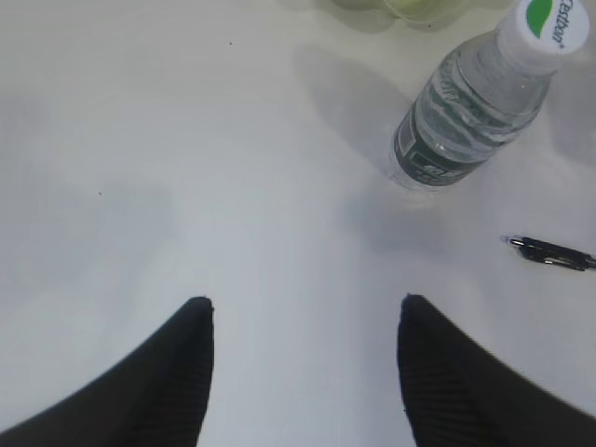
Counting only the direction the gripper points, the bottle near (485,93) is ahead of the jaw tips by 13.0 cm.
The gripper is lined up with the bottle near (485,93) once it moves 8.8 cm right and 4.4 cm up.
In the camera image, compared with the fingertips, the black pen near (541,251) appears higher.
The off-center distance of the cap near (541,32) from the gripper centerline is 9.6 cm right.
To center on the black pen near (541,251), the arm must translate right.
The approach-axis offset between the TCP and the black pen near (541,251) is 20.8 cm.
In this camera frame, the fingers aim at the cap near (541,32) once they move up.
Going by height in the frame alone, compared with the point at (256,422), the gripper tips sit higher.
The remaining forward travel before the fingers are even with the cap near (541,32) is 10.1 cm.
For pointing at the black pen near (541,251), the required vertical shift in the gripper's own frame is down.
